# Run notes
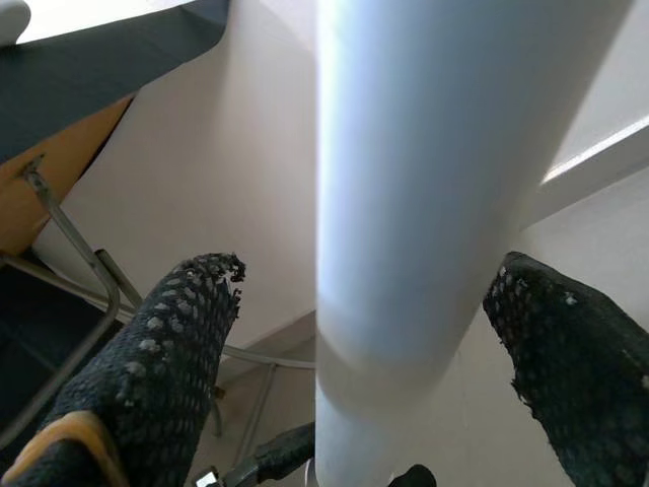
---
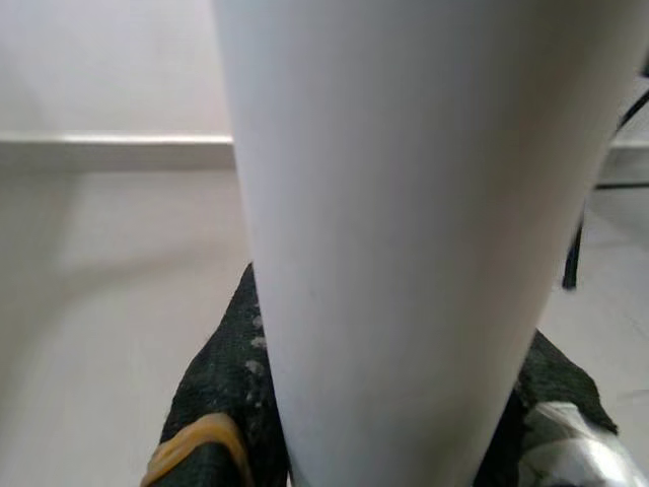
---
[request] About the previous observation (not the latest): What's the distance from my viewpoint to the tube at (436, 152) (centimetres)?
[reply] 6.3 centimeters
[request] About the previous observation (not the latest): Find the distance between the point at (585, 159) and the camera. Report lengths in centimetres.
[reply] 72.5 centimeters
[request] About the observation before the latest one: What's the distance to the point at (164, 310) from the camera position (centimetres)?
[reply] 7.1 centimeters
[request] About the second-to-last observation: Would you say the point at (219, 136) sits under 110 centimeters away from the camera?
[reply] yes
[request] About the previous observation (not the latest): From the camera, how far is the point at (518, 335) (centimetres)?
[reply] 8.2 centimeters
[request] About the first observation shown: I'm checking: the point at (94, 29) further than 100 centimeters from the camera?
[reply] no
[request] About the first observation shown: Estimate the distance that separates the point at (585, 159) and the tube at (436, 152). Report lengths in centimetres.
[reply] 81.1 centimeters
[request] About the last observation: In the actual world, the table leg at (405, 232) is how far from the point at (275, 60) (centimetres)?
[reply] 2.4 centimeters
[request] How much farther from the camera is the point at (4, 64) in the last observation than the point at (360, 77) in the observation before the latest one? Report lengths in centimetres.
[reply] 69.5 centimeters
